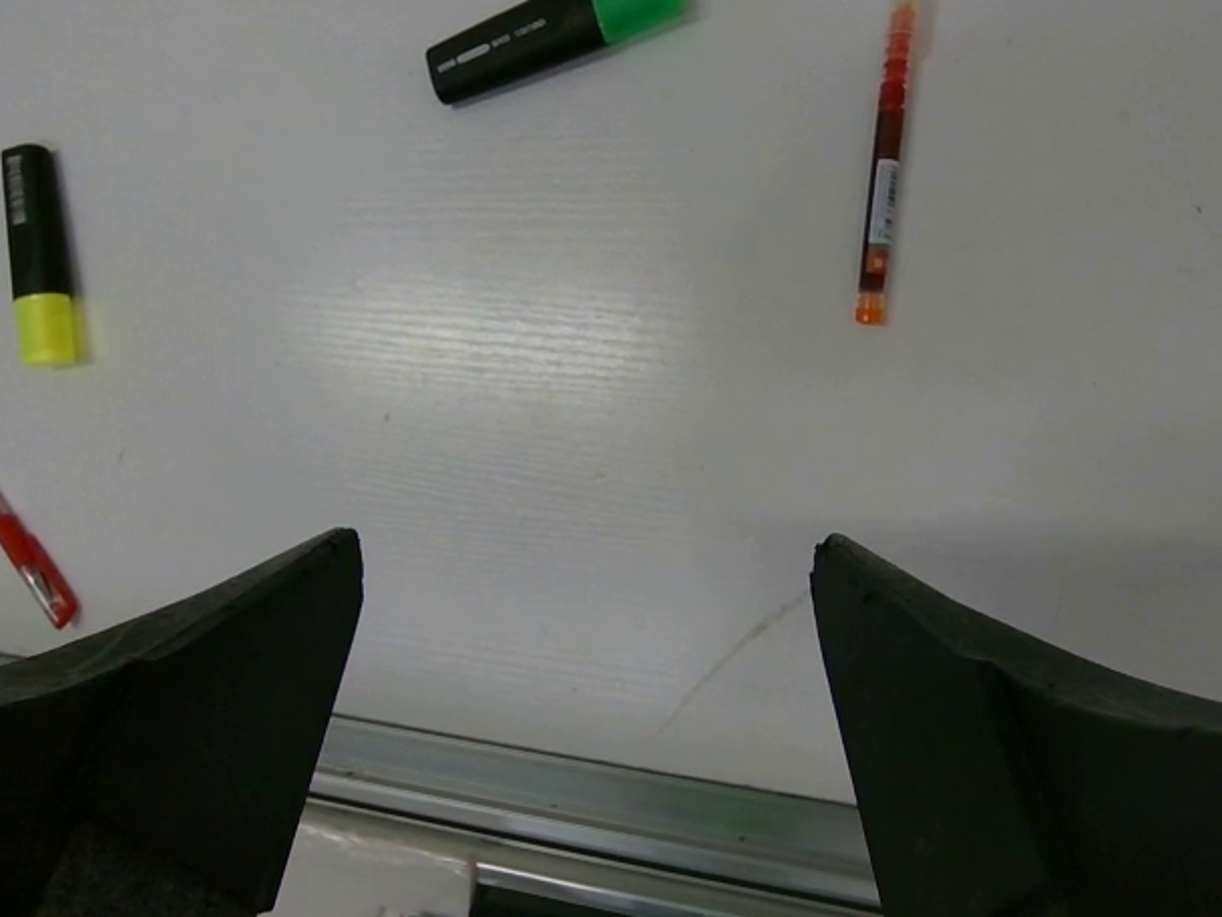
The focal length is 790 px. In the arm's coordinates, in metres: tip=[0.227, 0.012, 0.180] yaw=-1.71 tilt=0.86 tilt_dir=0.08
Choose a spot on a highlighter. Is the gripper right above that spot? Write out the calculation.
Highlighter: at (31, 192)
Where the gripper would land: (710, 483)
Offset right in the image ≈ -0.321 m
Offset up in the image ≈ 0.133 m
Image right, in the arm's axes = (cos(yaw), sin(yaw)) = (cos(-1.71), sin(-1.71)) = (-0.139, -0.990)
Image up, in the arm's axes = (-sin(yaw), cos(yaw)) = (0.990, -0.139)
Move = offset right × image right + offset up × image up = -0.321 × (-0.139, -0.990) + 0.133 × (0.990, -0.139) = (0.176, 0.299) m
Target = tip + move = (0.227, 0.012) + (0.176, 0.299) = (0.403, 0.311) m
Length of the move = √(0.176² + 0.299²) = 0.347 m
Lined up (within 0.02 m)? 0.347 ≥ 0.02, so no
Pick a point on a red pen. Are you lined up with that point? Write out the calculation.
Red pen: at (27, 556)
Where the gripper would land: (710, 483)
Offset right in the image ≈ -0.343 m
Offset up in the image ≈ -0.044 m
Image right, in the arm's axes = (cos(yaw), sin(yaw)) = (cos(-1.71), sin(-1.71)) = (-0.139, -0.990)
Image up, in the arm's axes = (-sin(yaw), cos(yaw)) = (0.990, -0.139)
Move = offset right × image right + offset up × image up = -0.343 × (-0.139, -0.990) + (-0.044) × (0.990, -0.139) = (0.004, 0.346) m
Target = tip + move = (0.227, 0.012) + (0.004, 0.346) = (0.231, 0.358) m
Length of the move = √(0.004² + 0.346²) = 0.346 m
Lined up (within 0.02 m)? 0.346 ≥ 0.02, so no
